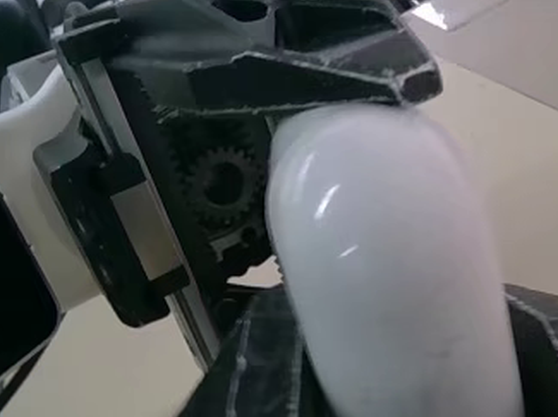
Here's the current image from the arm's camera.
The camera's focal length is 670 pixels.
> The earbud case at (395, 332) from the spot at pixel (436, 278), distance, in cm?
Approx. 0.6cm.
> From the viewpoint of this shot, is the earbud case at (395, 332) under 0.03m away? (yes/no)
No.
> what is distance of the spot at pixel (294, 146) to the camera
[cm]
Approx. 7.1cm.
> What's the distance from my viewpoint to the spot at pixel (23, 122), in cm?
Approx. 14.7cm.
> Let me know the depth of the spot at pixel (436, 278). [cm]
Approx. 6.2cm.
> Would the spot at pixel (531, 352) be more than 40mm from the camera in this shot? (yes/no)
Yes.
